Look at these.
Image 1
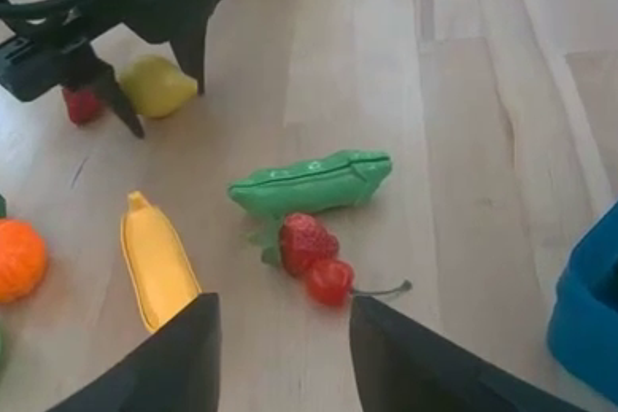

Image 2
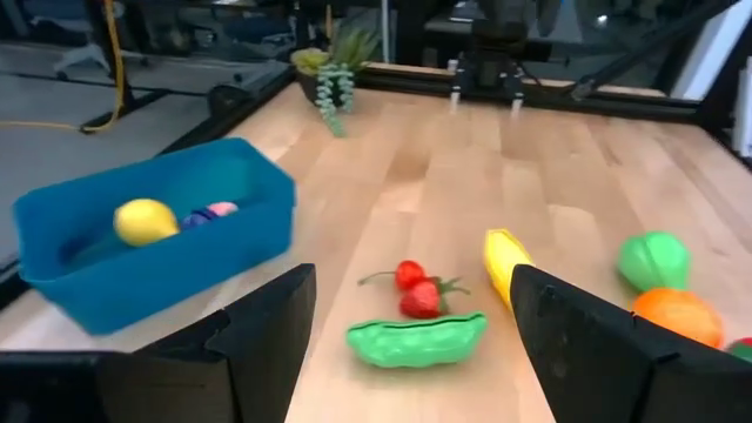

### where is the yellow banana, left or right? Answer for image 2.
right

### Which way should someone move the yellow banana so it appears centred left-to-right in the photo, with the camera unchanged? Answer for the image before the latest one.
right

